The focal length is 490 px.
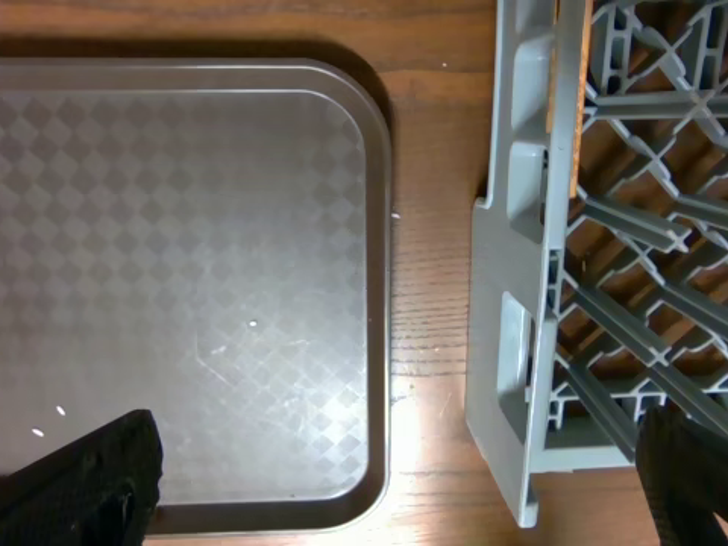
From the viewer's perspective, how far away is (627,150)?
0.872ft

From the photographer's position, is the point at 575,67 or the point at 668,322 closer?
the point at 575,67

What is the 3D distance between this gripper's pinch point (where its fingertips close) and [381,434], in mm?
248

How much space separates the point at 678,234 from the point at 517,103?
8.6 cm

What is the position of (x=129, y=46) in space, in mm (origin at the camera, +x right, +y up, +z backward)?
(-121, 118, -259)

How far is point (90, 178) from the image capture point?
10.98 inches

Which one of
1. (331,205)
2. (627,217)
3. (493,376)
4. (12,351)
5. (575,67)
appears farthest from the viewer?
(12,351)

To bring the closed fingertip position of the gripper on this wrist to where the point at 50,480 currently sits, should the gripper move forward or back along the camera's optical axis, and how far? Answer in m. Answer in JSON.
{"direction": "back", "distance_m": 0.026}

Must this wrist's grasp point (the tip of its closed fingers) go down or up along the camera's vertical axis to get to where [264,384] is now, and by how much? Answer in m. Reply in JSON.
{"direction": "down", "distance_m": 0.037}

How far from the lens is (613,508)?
1.174ft

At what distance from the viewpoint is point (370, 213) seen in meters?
0.29

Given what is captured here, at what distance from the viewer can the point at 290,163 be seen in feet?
0.91

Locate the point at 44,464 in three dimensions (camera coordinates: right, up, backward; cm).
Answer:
(-4.5, -2.7, -7.2)

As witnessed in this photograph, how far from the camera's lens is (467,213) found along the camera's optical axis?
0.950 feet

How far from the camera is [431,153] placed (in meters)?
0.28

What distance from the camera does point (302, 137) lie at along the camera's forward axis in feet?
0.90

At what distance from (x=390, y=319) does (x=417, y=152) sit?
0.338 ft

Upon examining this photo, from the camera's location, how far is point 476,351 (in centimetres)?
29.3

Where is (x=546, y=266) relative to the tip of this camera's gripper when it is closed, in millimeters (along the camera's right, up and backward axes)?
(68, 37, -96)

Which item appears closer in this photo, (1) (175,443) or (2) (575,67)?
(2) (575,67)

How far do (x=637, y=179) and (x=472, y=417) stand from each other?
0.18 m

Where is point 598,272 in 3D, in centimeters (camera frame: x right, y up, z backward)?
(14.0, 0.0, -28.6)

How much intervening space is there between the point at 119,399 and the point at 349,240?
0.599 ft

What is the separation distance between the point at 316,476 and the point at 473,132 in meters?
0.25

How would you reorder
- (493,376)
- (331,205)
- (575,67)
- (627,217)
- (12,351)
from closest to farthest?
(575,67)
(627,217)
(493,376)
(331,205)
(12,351)

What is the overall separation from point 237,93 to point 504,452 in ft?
0.78

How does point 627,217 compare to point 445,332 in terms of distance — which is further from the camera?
point 445,332
